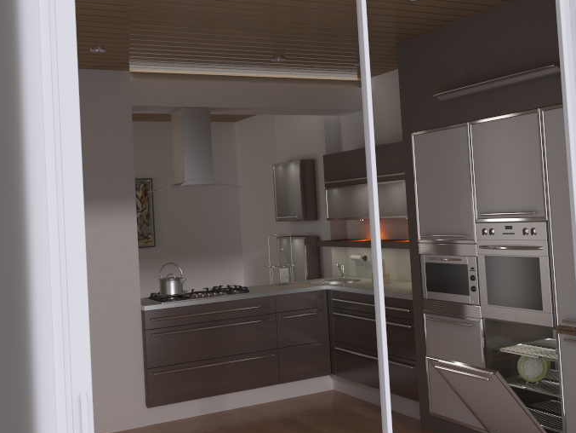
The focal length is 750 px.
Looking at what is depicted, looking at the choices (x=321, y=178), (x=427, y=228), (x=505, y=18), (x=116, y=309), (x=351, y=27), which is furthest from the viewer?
(x=321, y=178)

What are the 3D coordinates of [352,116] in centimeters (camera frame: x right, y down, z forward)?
(60, -93, 699)

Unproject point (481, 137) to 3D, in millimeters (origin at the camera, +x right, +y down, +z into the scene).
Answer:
(1193, -485, 4608)

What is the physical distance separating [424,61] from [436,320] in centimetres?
174

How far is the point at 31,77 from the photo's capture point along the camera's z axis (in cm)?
215

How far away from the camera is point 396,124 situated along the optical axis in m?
6.39

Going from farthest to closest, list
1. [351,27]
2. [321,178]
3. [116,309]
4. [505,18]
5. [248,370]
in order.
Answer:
[321,178] → [248,370] → [116,309] → [351,27] → [505,18]

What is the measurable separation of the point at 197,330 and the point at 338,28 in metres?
2.57

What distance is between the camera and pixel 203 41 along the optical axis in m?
4.94

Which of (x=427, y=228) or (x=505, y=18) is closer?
(x=505, y=18)

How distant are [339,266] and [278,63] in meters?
2.03

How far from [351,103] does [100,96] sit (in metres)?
2.24

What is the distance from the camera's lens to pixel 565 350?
4.13 metres

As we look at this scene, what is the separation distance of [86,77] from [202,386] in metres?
2.52

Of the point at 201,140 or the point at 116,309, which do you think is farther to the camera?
the point at 201,140

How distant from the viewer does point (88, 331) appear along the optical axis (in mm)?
2247

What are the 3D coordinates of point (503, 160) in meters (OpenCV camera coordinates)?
(1.28, -0.33, 4.45)

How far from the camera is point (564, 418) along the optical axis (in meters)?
4.16

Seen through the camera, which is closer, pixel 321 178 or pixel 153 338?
pixel 153 338

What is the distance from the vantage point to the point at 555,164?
4.10m

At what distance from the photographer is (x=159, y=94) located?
590cm

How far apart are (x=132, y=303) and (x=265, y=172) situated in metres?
3.27

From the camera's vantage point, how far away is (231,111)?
642cm
